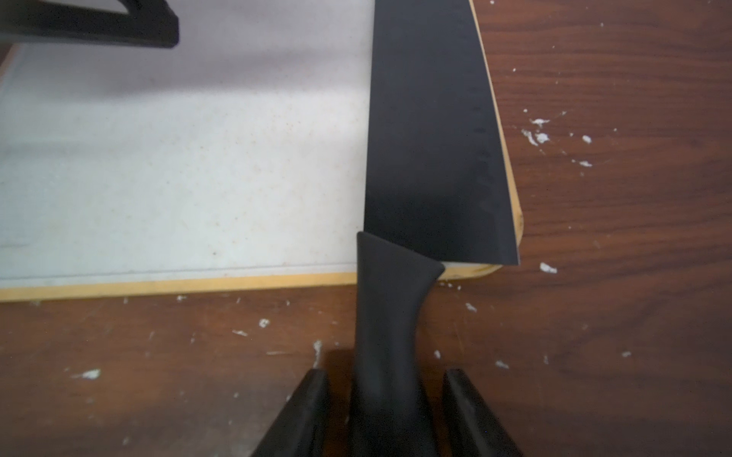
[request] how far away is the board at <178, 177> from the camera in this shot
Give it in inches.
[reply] 5
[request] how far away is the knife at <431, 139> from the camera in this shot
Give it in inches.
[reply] 5
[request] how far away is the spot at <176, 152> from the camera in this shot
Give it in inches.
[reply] 5
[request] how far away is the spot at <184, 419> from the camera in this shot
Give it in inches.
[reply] 4
